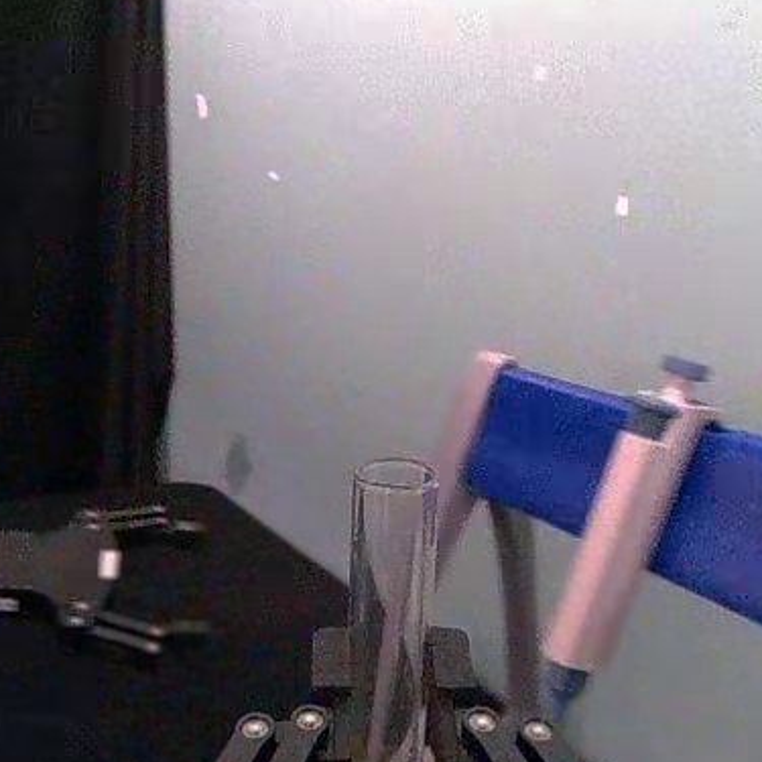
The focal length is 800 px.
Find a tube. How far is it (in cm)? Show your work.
Pixel: (395, 490)
Endpoints: (350, 636), (423, 637)
Apparent size = sqrt((423 - 350)**2 + (637 - 636)**2) = 73 px
Real size ~ 1.3 cm
Depth = focal length * real size / apparent size = 800 * 1.3 / 73 = 14.2 cm
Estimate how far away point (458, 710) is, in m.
0.141
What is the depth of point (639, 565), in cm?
32.6
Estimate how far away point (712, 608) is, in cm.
44.9
